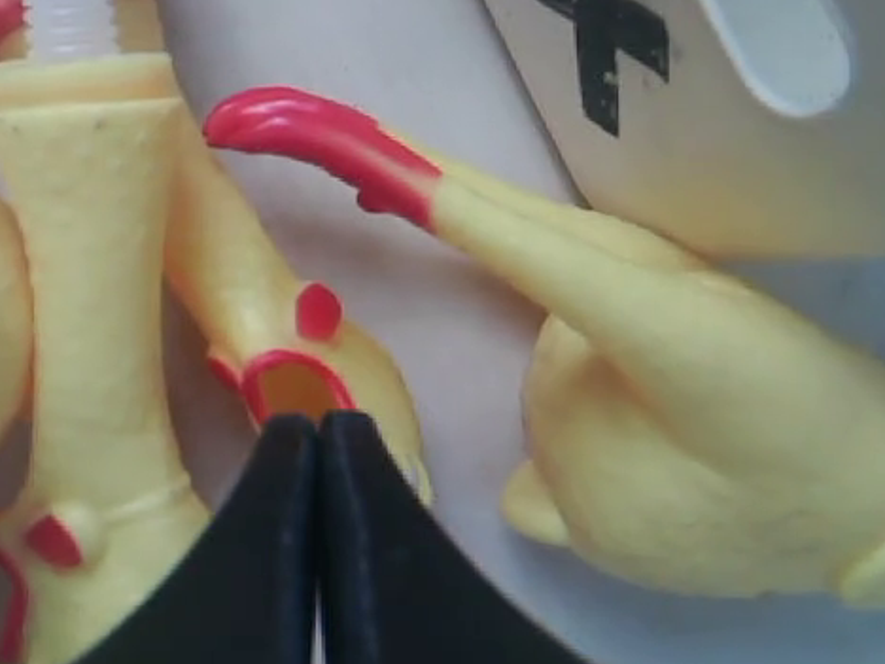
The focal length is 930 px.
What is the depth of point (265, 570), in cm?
8.1
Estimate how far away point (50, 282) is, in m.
0.184
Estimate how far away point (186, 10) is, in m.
0.257
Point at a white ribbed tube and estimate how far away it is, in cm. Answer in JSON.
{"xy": [70, 17], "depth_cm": 18.0}
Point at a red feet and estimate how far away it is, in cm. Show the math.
Location: (290, 122)
Edges: (226, 102), (433, 191)
Size in pixels = √((433 − 226)² + (191 − 102)²) = 225 px
True size ≈ 4.3 cm
Depth = focal length × true size / size in pixels = 930 × 4.3 / 225 = 17.8 cm
